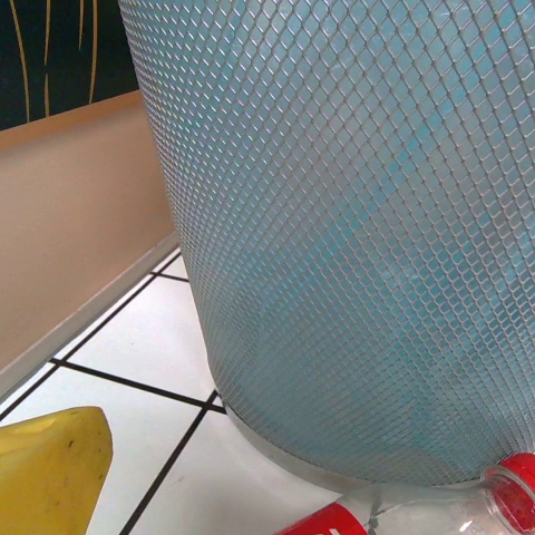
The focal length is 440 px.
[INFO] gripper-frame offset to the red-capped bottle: right: 3 inches, down: 3 inches and forward: 2 inches
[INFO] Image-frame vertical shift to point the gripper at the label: down
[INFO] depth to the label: 5 inches
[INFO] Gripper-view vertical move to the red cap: down
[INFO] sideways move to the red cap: right: 3 inches
